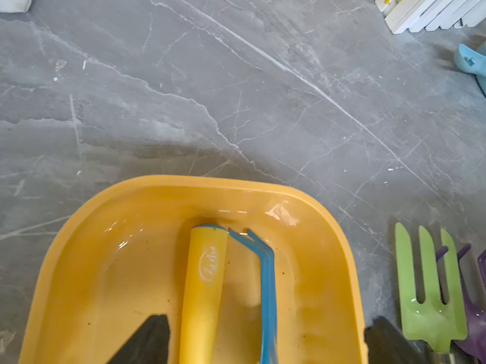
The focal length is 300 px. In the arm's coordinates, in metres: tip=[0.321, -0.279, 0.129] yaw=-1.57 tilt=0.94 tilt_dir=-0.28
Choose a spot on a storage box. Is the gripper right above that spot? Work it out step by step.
Storage box: pixel (202, 186)
Spot straight below the gripper: (202, 318)
Error right in the picture ≈ -0.012 m
Error up in the picture ≈ 0.064 m
Picture right, in the arm's axes = (cos(yaw), sin(yaw)) = (cos(-1.57), sin(-1.57)) = (0.001, -1.000)
Picture up, in the arm's axes = (-sin(yaw), cos(yaw)) = (1.000, 0.001)
Move = error right * picture right + error up * picture up = -0.012 * (0.001, -1.000) + 0.064 * (1.000, 0.001) = (0.064, 0.012) m
Goal = tip + move = (0.321, -0.279) + (0.064, 0.012) = (0.385, -0.267) m
Length of the move = sqrt(0.064^2 + 0.012^2) = 0.065 m
Lined up (within 0.02 m)? 0.065 >= 0.02, so no
